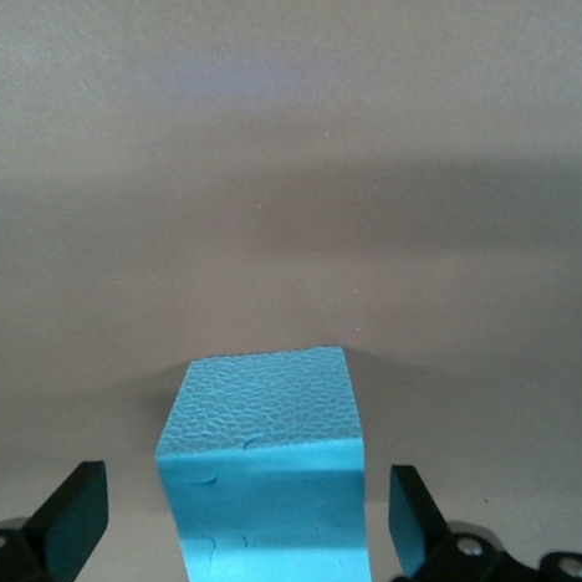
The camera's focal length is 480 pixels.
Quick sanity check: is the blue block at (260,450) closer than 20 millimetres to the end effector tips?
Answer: no
